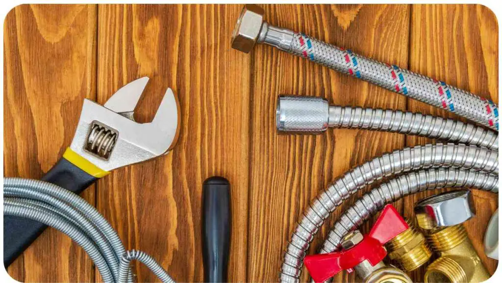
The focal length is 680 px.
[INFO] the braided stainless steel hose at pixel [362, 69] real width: 12 mm.
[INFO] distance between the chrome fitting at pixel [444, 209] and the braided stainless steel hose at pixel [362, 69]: 103 mm.
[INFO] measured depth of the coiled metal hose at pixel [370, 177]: 437 mm.
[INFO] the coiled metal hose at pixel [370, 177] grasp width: 13 mm.
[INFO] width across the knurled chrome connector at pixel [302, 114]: 23 mm.
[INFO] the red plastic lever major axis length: 67 mm.
